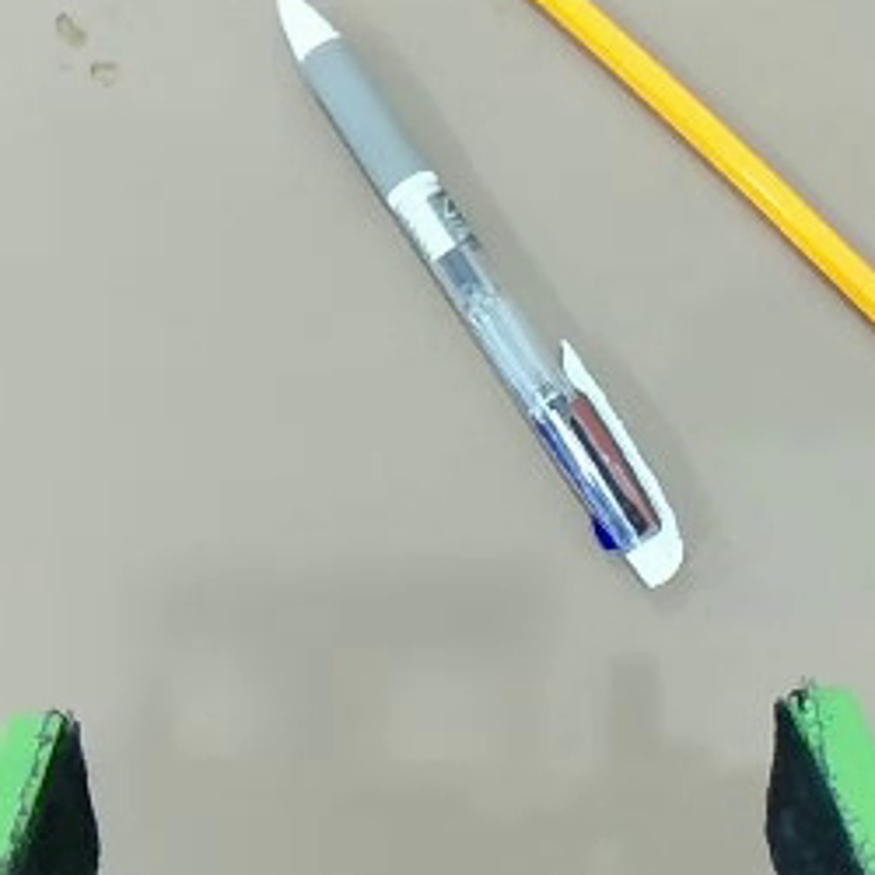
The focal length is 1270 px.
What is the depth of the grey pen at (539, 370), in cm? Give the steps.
Physical span ≈ 14.0 cm
Endpoints: (303, 1), (671, 576)
Span in the image = √((671 − 303)² + (576 − 1)²) = 683 px
Distance = focal length × physical span / span in the image = 1270 × 14.0 / 683 = 26.0 cm
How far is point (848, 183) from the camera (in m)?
0.242
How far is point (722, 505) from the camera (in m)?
0.238
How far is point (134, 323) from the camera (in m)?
0.261
